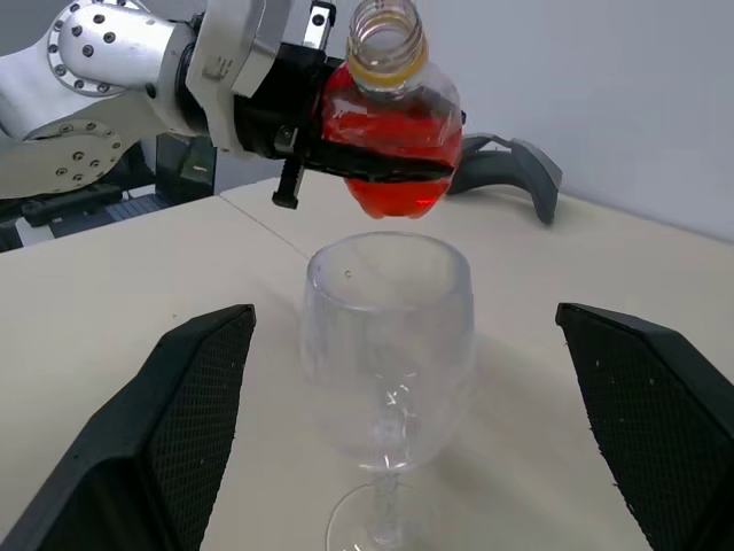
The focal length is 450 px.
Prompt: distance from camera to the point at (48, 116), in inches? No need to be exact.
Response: It's about 9 in away.

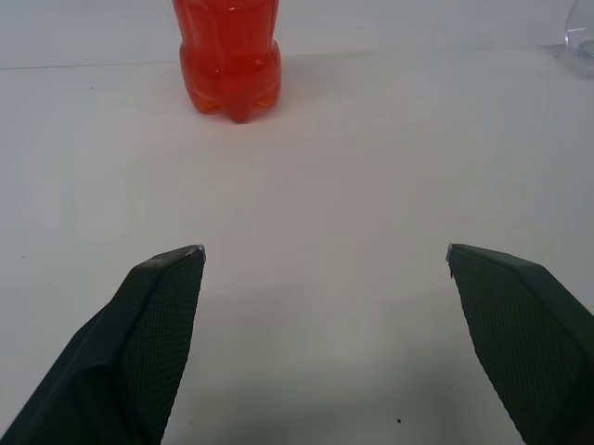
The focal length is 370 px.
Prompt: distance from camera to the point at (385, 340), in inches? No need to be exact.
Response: It's about 5 in away.

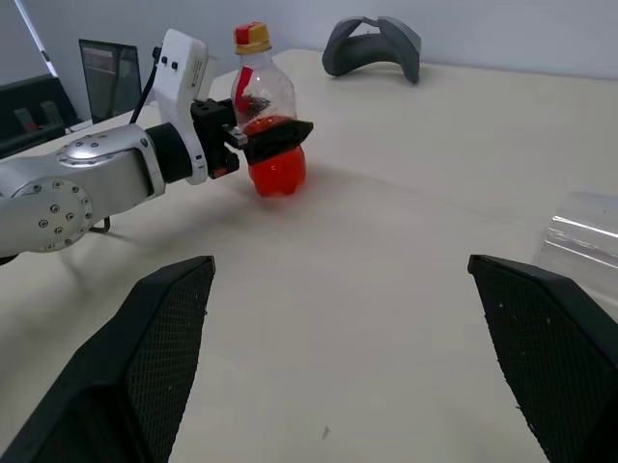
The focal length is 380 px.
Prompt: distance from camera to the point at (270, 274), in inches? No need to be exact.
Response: It's about 12 in away.

